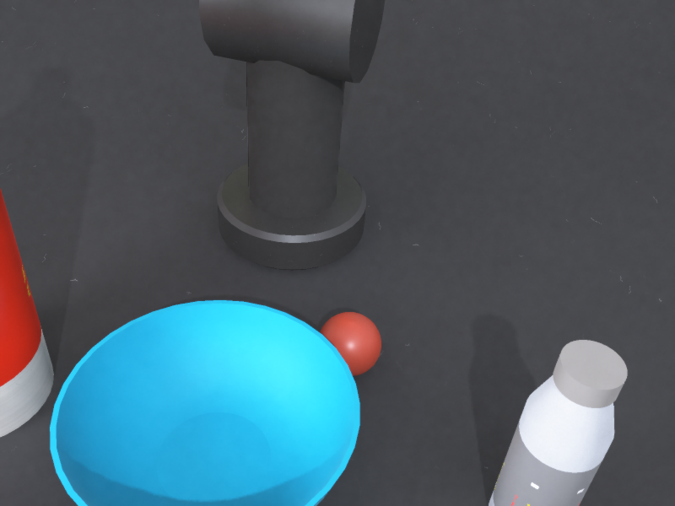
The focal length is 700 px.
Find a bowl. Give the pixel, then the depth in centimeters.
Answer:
(206, 411), 44.3 centimeters

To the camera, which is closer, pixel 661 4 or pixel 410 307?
pixel 410 307

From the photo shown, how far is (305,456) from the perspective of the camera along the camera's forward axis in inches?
16.27

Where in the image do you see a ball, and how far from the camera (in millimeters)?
(353,340), 452 millimeters

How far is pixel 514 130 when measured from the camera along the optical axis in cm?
75.7

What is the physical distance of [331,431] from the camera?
409 millimetres

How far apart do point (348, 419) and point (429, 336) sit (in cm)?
13.6

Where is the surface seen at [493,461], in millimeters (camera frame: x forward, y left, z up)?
(434, -96, -129)

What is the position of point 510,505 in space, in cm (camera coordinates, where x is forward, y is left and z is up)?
(37.5, -9.2, -13.5)

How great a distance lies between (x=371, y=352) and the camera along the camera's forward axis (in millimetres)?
457

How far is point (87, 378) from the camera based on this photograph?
1.333ft

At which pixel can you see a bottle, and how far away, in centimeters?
[563,430], 32.8 centimeters

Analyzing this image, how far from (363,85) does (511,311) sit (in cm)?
38.1

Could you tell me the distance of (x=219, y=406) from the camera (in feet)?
1.465

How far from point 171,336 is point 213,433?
0.215 ft

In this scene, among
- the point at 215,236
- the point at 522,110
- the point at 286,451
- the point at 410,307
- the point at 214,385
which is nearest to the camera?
the point at 286,451

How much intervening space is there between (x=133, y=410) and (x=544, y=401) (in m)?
0.242

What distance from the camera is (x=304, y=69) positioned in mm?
473

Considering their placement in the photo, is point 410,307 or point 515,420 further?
point 410,307

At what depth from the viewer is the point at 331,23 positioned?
17.09 inches
